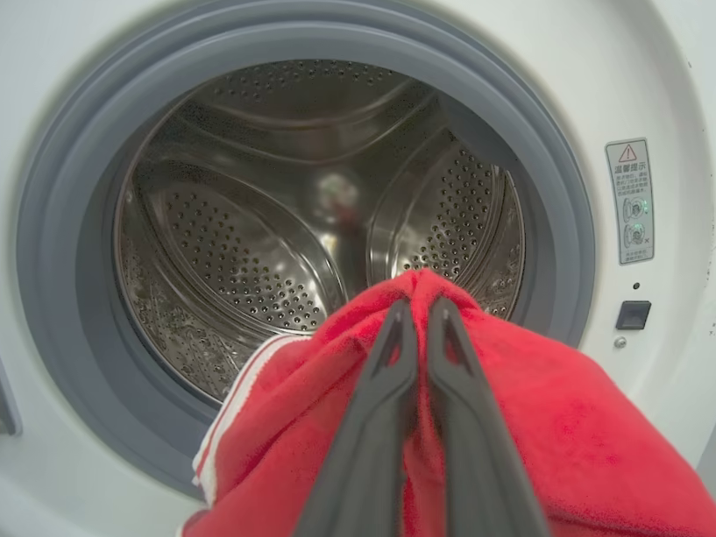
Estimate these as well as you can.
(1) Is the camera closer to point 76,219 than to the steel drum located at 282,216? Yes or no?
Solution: yes
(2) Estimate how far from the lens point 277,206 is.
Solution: about 57.4cm
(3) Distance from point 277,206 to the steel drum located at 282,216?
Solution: about 1.6cm
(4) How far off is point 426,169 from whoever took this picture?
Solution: about 53.9cm
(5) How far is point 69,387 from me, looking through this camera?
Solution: about 25.4cm
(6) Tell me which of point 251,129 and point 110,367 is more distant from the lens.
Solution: point 251,129
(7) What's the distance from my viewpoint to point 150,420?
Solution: about 28.5cm
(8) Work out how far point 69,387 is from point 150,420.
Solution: about 5.1cm
